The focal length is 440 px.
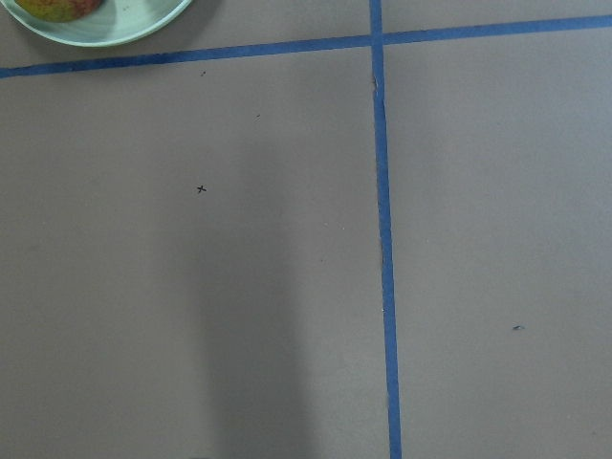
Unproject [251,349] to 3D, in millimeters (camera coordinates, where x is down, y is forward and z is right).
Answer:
(111, 405, -51)

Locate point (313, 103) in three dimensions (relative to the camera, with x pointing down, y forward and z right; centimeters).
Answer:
(-11.3, 40.0, 0.5)

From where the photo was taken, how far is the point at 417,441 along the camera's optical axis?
39.1 cm

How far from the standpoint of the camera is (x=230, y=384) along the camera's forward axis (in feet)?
1.333

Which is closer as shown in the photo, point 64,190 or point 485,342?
point 485,342

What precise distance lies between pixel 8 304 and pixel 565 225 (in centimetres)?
51.9

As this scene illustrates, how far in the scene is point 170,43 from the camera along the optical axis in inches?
16.19

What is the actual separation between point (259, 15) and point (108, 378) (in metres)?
0.365

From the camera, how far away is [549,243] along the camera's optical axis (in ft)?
1.255

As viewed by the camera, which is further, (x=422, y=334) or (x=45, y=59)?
(x=45, y=59)

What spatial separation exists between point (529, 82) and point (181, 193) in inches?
12.81

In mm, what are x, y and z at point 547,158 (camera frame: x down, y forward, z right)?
(-61, 383, 208)

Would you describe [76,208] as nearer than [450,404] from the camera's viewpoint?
No

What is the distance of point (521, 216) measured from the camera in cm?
38.4

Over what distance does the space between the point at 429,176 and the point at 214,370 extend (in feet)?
0.863

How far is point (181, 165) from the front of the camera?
1.347 ft

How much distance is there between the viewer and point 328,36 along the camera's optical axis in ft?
1.310

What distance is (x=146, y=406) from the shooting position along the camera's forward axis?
0.413 m

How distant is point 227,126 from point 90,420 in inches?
12.02

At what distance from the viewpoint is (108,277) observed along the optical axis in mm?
416

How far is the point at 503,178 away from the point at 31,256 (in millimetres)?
443
